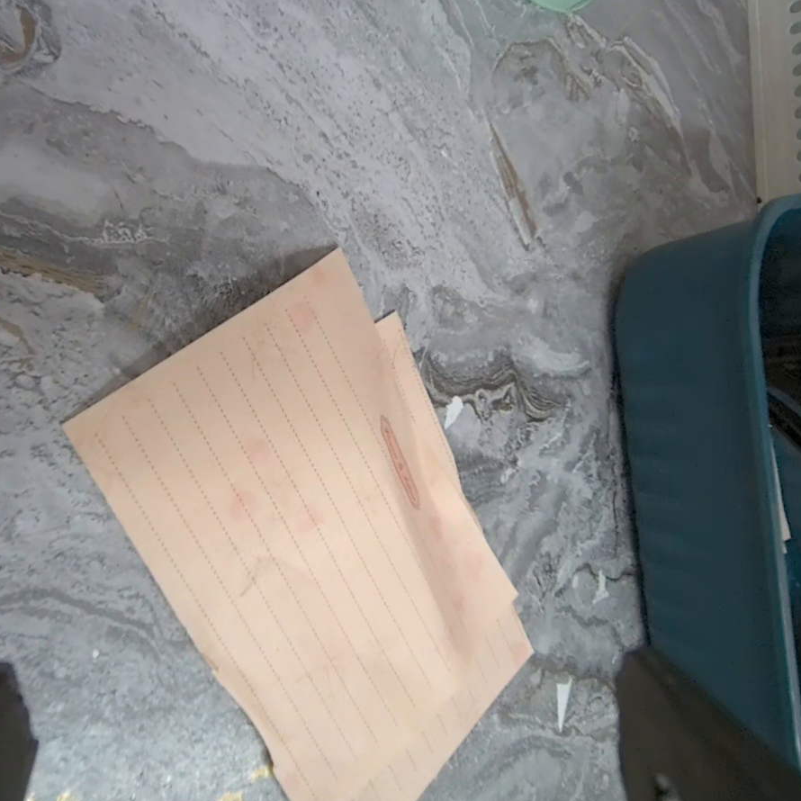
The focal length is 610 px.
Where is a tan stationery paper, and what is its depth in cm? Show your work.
Pixel: (268, 455)
Opposite edges: (199, 648), (460, 489)
Span in the image = sqrt((460 - 199)^2 + (648 - 489)^2) = 306 px
Physical span: about 10.3 cm
Depth = focal length * physical span / span in the image = 610 * 10.3 / 306 = 20.5 cm
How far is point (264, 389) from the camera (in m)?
0.186
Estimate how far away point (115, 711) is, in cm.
16.1
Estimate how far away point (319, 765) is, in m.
0.191
